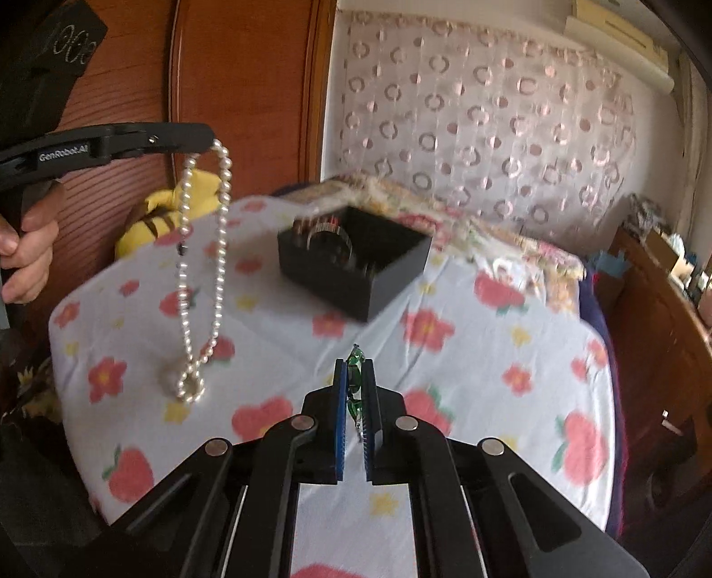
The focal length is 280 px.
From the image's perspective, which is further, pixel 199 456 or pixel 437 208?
pixel 437 208

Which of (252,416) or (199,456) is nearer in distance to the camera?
(199,456)

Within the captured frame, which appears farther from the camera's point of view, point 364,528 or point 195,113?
point 195,113

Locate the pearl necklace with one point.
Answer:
[221, 248]

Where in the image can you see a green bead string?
(354, 384)

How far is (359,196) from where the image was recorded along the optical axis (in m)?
1.234

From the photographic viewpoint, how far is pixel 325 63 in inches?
66.33

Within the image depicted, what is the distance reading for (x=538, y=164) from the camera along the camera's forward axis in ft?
4.865

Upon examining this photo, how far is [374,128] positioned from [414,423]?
2.295m

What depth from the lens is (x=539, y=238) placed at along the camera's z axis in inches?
68.49

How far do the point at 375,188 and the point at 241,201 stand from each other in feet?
3.088

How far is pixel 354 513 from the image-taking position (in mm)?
134

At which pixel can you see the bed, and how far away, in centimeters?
(468, 357), 24.7 centimeters

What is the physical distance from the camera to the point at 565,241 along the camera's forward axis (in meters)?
1.626

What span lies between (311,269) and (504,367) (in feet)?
0.720

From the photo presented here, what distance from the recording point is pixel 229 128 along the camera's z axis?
0.857 m

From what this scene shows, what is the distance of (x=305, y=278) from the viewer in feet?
0.967

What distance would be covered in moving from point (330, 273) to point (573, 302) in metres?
1.006

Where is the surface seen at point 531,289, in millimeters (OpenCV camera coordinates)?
(628, -6, 850)

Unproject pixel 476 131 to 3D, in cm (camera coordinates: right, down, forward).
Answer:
(85.0, -112.0, 159.6)
